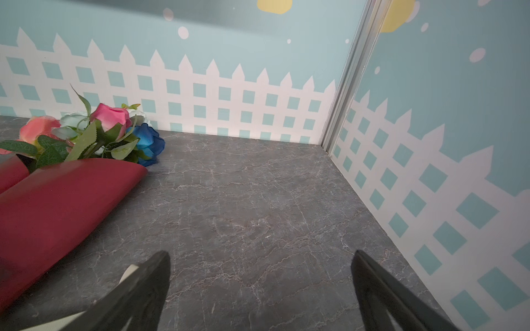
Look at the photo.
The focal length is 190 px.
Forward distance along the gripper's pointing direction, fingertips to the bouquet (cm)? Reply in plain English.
21.0 cm forward.
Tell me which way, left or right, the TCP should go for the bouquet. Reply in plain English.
For the bouquet, it's left.
